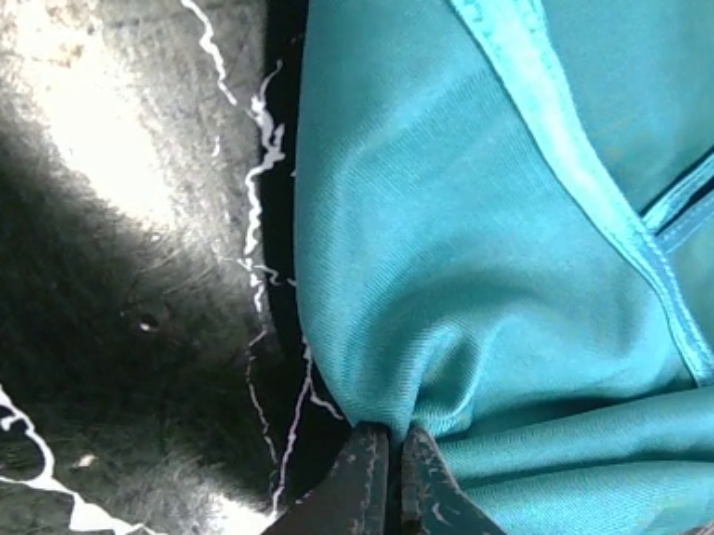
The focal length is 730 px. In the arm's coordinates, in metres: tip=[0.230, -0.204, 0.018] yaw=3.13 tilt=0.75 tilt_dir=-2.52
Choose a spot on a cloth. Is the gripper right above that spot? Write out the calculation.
Cloth: pixel (612, 130)
Going straight down, the gripper lands at: (372, 419)
Gap right in the image ≈ 0.058 m
Gap up in the image ≈ 0.057 m
Image right, in the arm's axes = (cos(yaw), sin(yaw)) = (cos(3.13), sin(3.13)) = (-1.000, 0.012)
Image up, in the arm's axes = (-sin(yaw), cos(yaw)) = (-0.012, -1.000)
Move = gap right · image right + gap up · image up = 0.058 · (-1.000, 0.012) + 0.057 · (-0.012, -1.000) = (-0.059, -0.056) m
Target = tip + move = (0.230, -0.204) + (-0.059, -0.056) = (0.171, -0.260) m
Length of the move = √((-0.059)² + (-0.056)²) = 0.081 m
Lined up (within 0.02 m)? 0.081 ≥ 0.02, so no
